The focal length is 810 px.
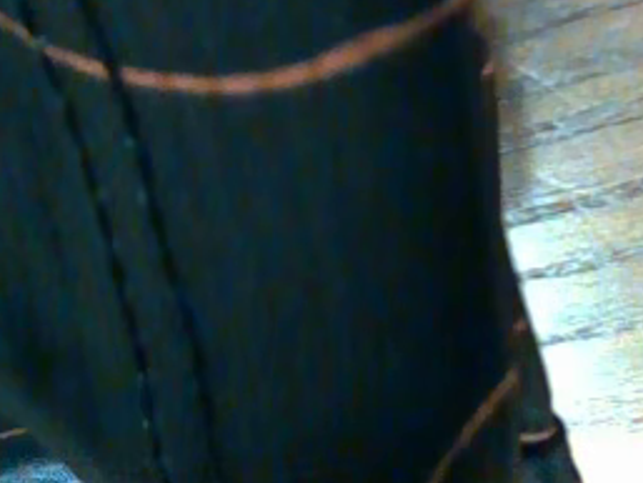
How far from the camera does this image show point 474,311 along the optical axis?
0.229 feet

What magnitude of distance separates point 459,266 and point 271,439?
23 millimetres

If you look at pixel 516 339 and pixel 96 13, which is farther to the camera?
pixel 516 339

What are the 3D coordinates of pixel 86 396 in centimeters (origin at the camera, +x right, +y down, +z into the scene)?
(-2.1, 1.4, 7.2)

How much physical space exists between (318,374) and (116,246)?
2.1 cm

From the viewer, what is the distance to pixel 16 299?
0.066 m

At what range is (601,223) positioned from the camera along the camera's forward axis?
0.067 metres

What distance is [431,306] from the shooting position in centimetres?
6.9

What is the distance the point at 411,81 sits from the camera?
5.7 centimetres

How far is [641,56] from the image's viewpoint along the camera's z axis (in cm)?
5.7

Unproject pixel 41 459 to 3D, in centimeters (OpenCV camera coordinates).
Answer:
(-2.9, 2.2, 8.0)

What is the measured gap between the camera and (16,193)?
61mm

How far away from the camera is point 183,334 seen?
67 millimetres

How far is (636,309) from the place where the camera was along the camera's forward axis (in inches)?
2.89

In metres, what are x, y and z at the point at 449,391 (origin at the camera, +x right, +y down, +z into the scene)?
(0.012, 0.014, 0.074)

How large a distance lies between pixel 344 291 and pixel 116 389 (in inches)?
0.88

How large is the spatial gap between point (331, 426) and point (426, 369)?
0.010m

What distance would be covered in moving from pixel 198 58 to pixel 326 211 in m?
0.015
